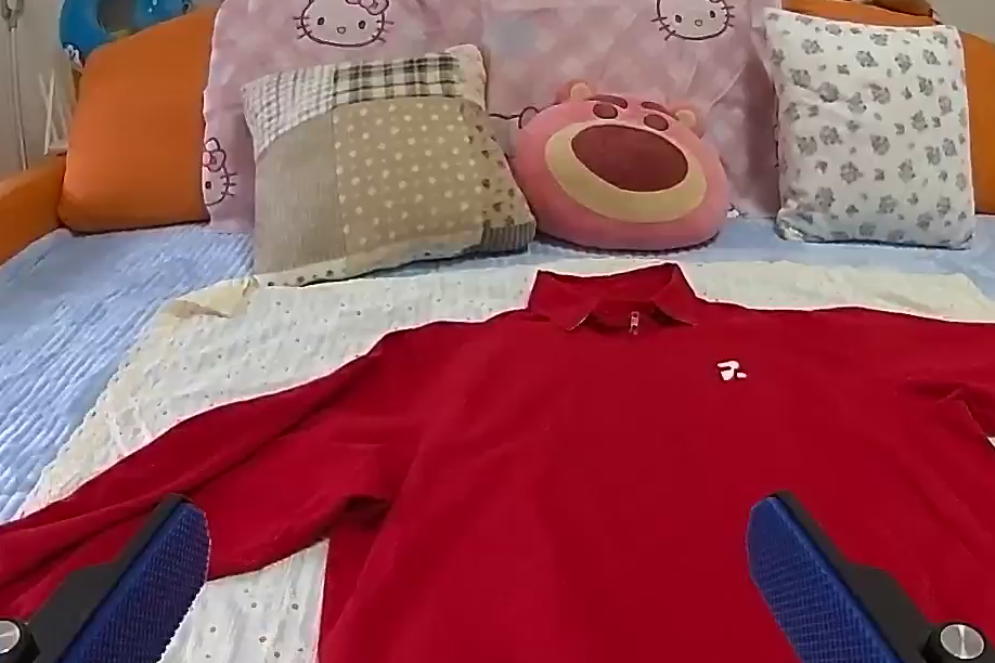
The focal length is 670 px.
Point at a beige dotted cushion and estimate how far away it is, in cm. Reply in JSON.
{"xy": [383, 164], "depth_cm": 90.3}
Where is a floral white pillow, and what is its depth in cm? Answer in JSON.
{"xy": [870, 101], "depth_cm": 91.4}
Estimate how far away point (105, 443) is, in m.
0.592
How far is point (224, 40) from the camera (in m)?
1.075
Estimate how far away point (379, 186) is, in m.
0.898
